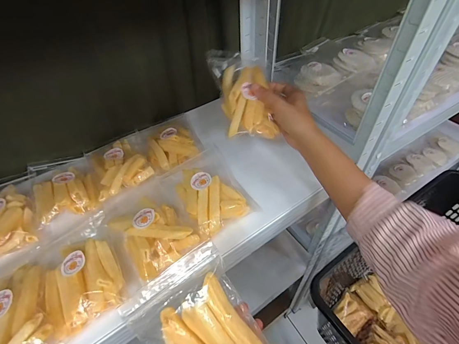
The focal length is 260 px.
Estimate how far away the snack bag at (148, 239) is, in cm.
34.0
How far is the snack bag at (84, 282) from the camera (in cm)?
31.1
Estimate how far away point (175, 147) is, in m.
0.43
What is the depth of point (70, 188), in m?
0.38
